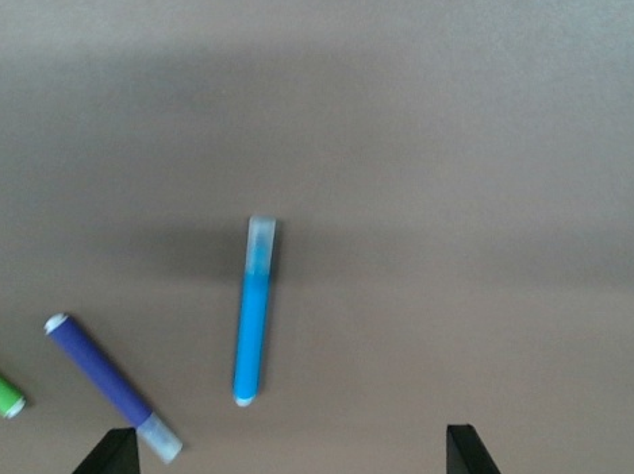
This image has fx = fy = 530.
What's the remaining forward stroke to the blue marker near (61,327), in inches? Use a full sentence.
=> Projected onto the approach axis, the distance from the fingertips to the blue marker near (61,327) comes to 7.4 inches.
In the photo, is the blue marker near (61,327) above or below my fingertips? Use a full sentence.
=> In the photo, the blue marker near (61,327) is above the fingertips.
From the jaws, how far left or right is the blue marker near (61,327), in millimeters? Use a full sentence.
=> The TCP must translate sideways to align with the blue marker near (61,327), by 167 millimeters left.
